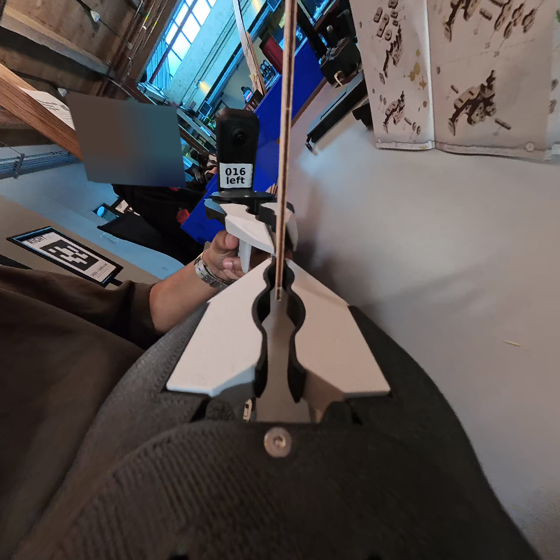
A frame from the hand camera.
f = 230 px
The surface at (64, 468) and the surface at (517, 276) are 40.0 centimetres apart.
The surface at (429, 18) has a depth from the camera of 15.2 centimetres.
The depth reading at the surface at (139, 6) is 415.0 centimetres.
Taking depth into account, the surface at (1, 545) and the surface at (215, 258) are 29.5 centimetres apart.
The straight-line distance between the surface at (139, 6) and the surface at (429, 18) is 666.4 centimetres.
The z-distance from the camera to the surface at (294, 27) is 8.4 centimetres.
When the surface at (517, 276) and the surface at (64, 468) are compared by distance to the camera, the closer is the surface at (517, 276).
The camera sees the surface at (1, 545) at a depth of 18.5 centimetres.
